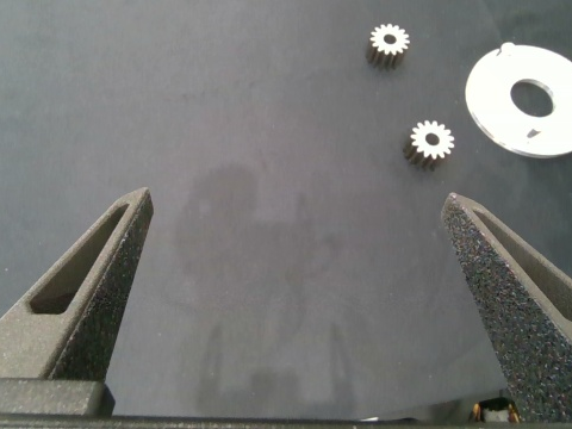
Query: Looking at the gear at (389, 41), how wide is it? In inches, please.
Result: ~1.6 in
